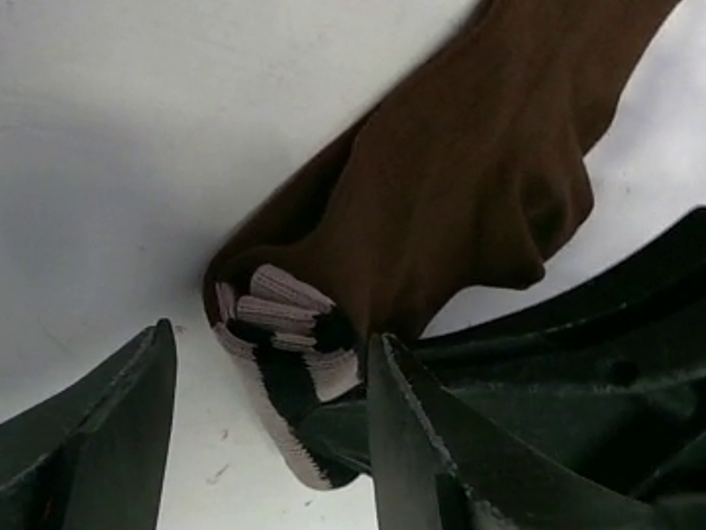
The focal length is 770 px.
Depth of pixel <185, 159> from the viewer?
159 mm.
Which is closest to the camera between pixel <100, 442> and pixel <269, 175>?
Pixel <100, 442>.
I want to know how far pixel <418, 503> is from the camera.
83 mm.
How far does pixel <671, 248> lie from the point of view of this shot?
206 mm.
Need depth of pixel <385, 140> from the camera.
190 mm.
